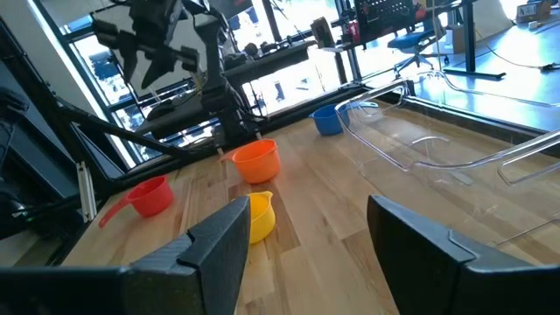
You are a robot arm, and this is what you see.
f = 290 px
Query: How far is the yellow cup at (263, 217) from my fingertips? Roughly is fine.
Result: Looks like 11 inches.
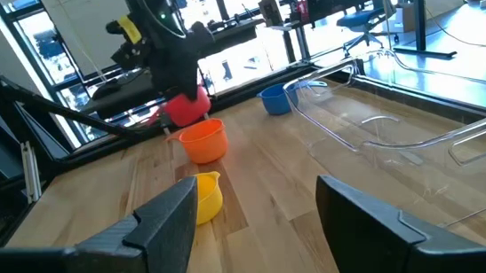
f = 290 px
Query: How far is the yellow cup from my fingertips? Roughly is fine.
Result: Looks like 11 inches.
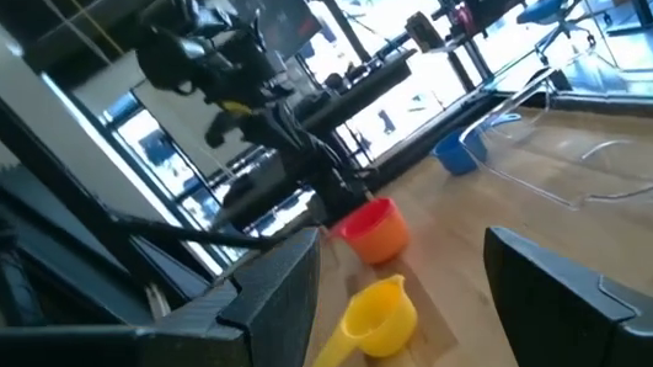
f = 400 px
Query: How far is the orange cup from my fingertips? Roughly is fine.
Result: Looks like 16 inches.
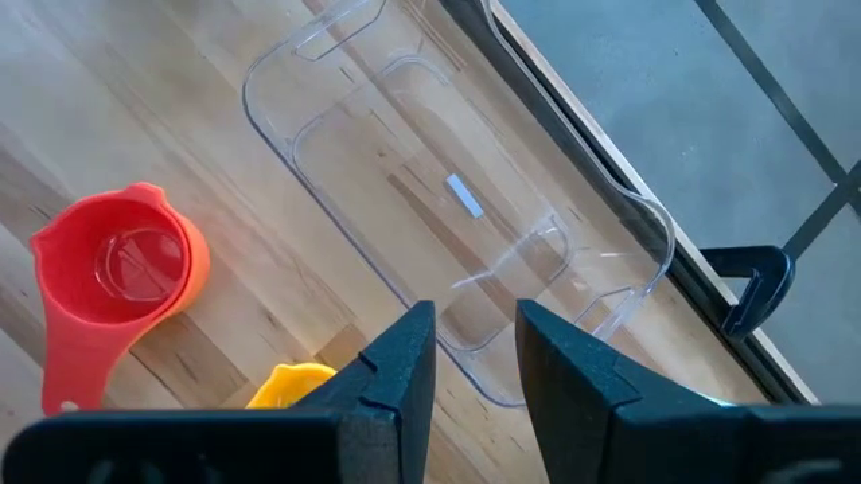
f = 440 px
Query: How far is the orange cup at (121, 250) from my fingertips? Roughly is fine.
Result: Looks like 11 inches.
